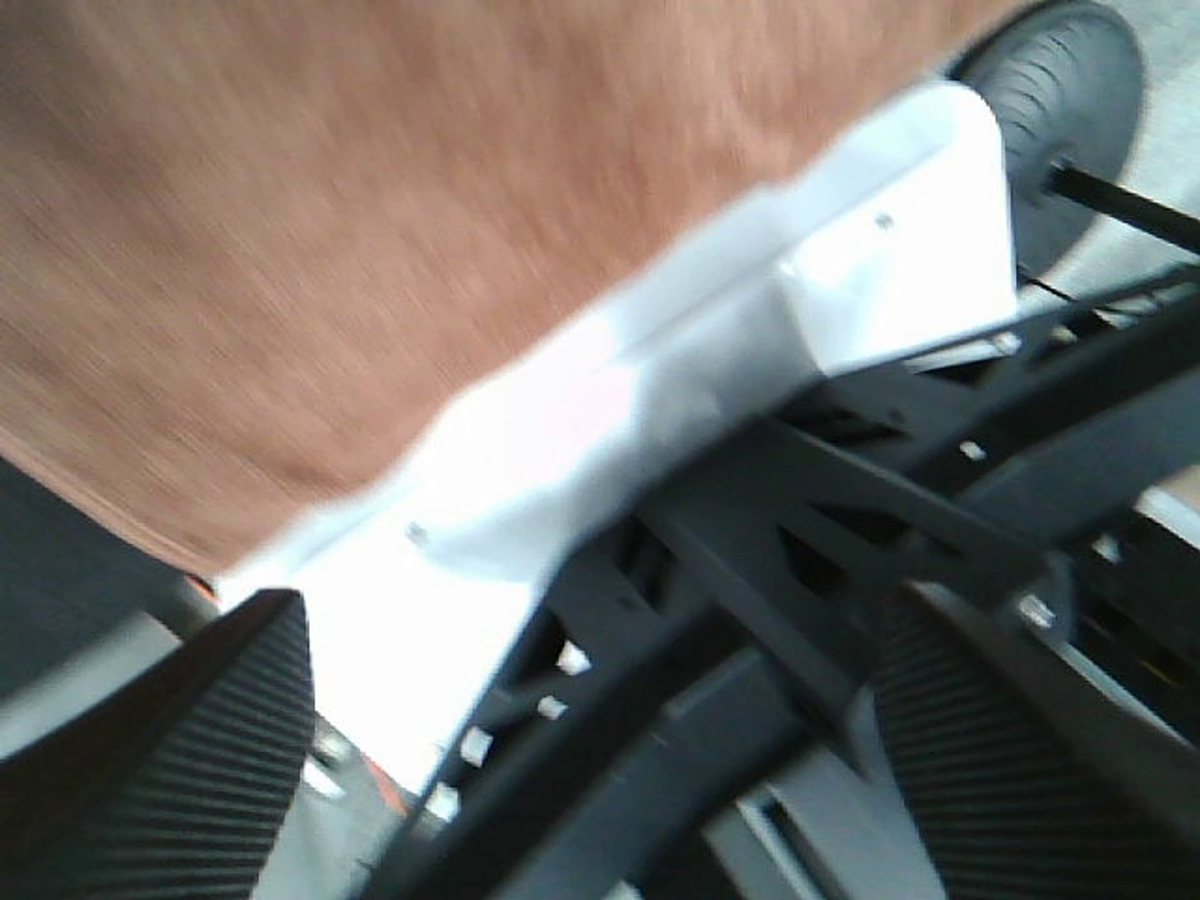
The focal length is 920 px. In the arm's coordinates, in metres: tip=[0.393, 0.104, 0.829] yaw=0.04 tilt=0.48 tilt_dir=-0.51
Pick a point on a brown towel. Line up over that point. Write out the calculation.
Brown towel: pixel (289, 216)
Where the gripper would land: (398, 307)
Error right in the picture ≈ -0.019 m
Error up in the picture ≈ 0.026 m
Picture right, in the arm's axes = (cos(yaw), sin(yaw)) = (cos(0.04), sin(0.04)) = (0.999, 0.040)
Picture up, in the arm's axes = (-sin(yaw), cos(yaw)) = (-0.040, 0.999)
Move = error right × picture right + error up × picture up = -0.019 × (0.999, 0.040) + 0.026 × (-0.040, 0.999) = (-0.020, 0.025) m
New position = tip + move = (0.393, 0.104) + (-0.020, 0.025) = (0.373, 0.129) m
Length of the move = √((-0.020)² + 0.025²) = 0.032 m
Already lined up (within 0.02 m)? 0.032 ≥ 0.02, so no
